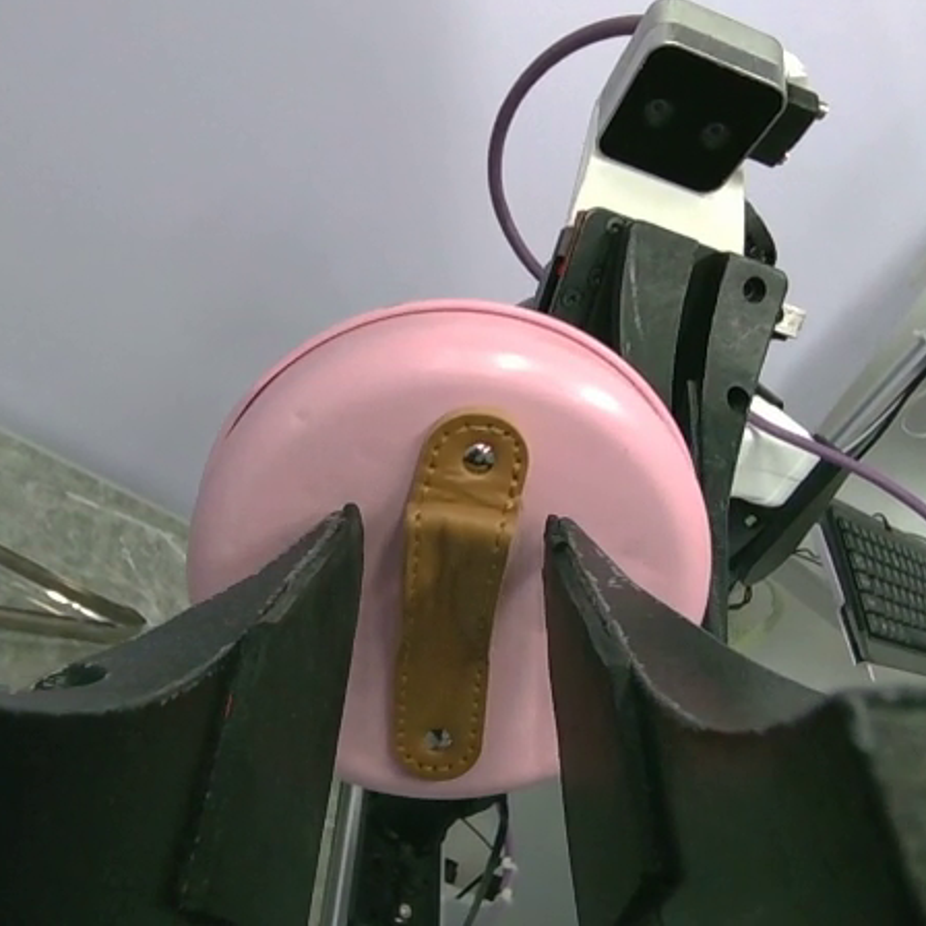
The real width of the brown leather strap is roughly 2 centimeters.
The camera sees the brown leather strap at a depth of 15 centimeters.
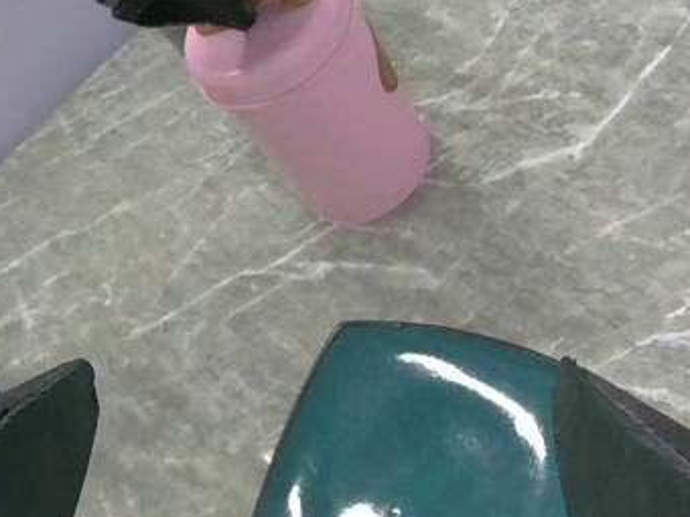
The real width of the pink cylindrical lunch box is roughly 10 centimeters.
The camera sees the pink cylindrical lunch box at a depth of 48 centimeters.
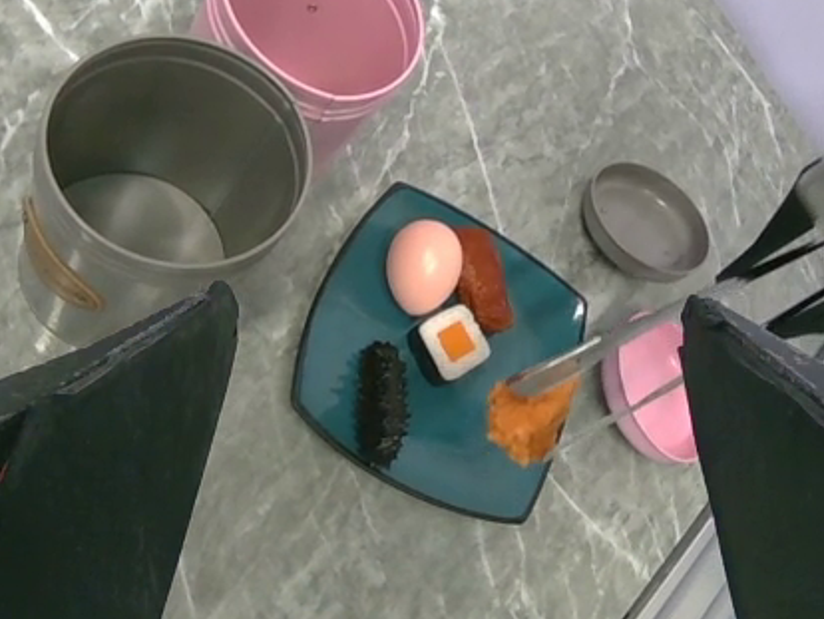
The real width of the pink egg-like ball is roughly 5 centimeters.
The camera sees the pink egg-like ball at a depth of 48 centimeters.
